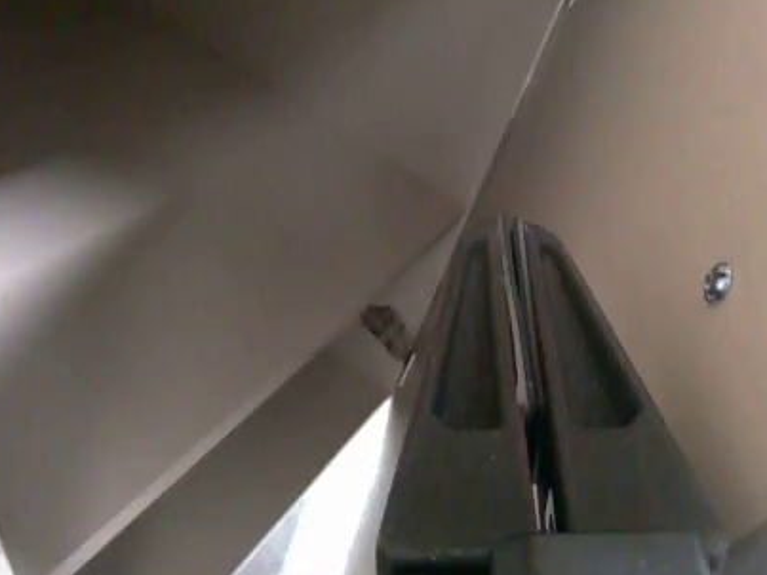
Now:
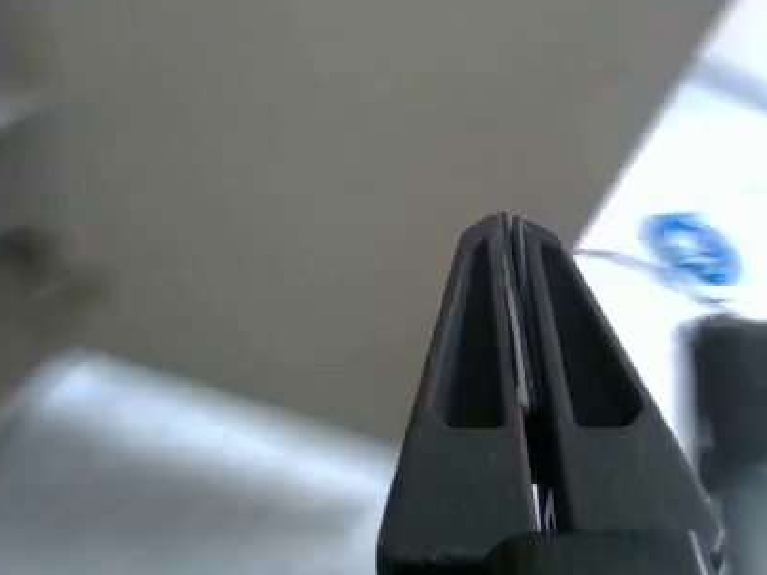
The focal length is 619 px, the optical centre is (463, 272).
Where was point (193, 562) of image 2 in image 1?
out of view
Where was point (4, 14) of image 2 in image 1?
[451, 140]
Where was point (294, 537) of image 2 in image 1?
out of view
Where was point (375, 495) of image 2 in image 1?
out of view
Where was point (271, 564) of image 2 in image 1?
out of view
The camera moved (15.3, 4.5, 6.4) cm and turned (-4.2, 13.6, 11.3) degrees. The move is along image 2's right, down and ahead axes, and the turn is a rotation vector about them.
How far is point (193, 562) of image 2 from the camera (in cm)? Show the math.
Match in image 1: out of view, so can't triangulate
Depth ≈ 63.3 cm
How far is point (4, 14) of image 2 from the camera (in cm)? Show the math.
Match in image 1: (451, 140)
Lens distortion: too large to triangulate
Depth ≈ 39.5 cm
